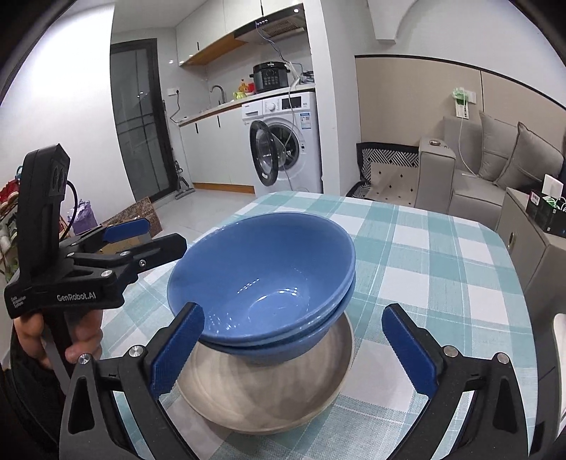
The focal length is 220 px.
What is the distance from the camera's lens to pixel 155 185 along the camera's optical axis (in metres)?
2.100

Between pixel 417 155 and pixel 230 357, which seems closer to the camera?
pixel 230 357

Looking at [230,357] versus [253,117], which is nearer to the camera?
[230,357]

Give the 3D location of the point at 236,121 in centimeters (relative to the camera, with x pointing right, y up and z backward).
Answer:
(-49.5, 107.0, -162.3)

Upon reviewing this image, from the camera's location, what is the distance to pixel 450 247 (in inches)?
13.75

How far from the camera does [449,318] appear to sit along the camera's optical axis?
0.746 feet

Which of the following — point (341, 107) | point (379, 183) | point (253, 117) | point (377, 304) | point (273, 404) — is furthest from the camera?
point (379, 183)

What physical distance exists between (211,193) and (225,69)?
157.6 centimetres

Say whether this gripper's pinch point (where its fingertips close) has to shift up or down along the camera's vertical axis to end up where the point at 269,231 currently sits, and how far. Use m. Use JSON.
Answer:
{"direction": "up", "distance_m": 0.052}

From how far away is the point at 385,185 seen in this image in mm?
1724

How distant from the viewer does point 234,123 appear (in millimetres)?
1641

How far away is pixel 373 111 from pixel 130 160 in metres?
2.450

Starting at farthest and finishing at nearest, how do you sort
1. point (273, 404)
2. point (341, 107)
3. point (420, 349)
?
point (341, 107) → point (273, 404) → point (420, 349)

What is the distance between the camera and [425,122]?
1244 millimetres

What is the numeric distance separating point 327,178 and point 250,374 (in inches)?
55.48

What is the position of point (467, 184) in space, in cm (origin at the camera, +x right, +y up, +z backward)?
(94.6, 32.5, -86.4)

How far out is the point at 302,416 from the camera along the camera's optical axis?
0.492 feet

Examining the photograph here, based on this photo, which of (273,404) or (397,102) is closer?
(273,404)

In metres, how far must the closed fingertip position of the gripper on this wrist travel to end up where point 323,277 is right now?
0.085

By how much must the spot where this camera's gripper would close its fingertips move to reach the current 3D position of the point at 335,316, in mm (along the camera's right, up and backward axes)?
(29, -14, -14)

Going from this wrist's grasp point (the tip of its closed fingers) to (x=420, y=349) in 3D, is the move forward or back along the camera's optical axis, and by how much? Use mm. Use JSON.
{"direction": "back", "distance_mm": 62}

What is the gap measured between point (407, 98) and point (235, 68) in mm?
1886

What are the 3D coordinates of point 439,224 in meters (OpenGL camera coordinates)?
(0.342, 0.047, -0.421)

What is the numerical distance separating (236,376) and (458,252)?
0.425 meters

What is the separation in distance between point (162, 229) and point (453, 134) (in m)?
2.447

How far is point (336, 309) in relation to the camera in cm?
14.6

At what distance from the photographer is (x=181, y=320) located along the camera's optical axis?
8.7 cm
